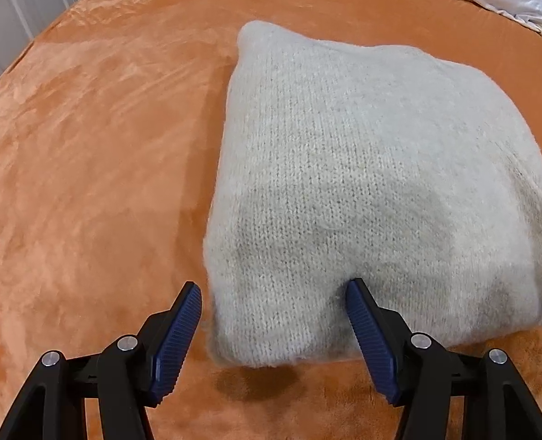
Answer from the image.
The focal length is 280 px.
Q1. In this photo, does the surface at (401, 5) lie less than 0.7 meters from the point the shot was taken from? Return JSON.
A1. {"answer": true}

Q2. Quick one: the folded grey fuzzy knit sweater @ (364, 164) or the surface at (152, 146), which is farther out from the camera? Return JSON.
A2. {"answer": "surface at (152, 146)"}

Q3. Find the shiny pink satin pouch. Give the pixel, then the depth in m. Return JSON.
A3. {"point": null, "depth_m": null}

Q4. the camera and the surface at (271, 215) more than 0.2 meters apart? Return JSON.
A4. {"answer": false}

